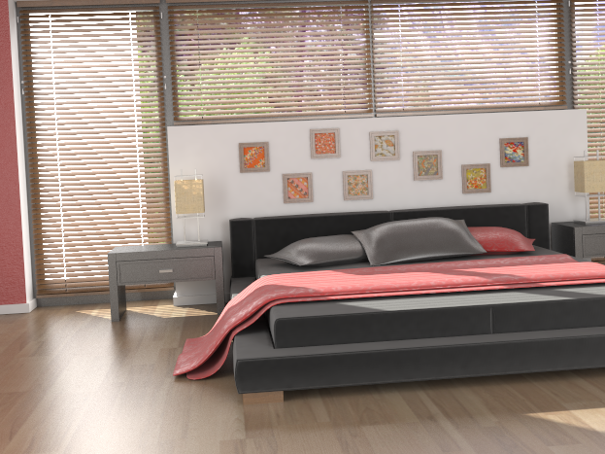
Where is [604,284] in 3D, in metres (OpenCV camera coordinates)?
(1.41, 0.27, 4.01)

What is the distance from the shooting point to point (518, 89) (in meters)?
6.20

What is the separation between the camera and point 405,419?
3160mm

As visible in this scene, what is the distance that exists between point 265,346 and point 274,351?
0.10 meters

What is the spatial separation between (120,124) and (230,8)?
1.12 m

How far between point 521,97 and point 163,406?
3.91 meters

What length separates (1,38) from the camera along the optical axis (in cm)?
567

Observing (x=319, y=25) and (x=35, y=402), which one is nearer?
(x=35, y=402)

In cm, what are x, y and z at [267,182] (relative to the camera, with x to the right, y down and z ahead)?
(-24, -30, 581)

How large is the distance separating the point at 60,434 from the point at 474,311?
171 centimetres

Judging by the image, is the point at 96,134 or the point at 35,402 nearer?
the point at 35,402

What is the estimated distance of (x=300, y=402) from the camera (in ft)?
11.3

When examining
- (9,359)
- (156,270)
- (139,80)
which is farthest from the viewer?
(139,80)

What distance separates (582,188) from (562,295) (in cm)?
217

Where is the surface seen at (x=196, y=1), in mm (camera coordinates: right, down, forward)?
(-733, -1561, 5918)

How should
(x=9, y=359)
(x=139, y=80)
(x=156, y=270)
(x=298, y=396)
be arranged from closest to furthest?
(x=298, y=396) → (x=9, y=359) → (x=156, y=270) → (x=139, y=80)

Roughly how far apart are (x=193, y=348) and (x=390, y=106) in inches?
100

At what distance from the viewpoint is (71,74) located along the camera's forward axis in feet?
19.6

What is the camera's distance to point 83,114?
19.4ft

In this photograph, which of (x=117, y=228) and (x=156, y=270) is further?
(x=117, y=228)

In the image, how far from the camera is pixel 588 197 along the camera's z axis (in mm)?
6022

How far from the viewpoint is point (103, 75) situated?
233 inches

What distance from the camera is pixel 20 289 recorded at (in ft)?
19.1
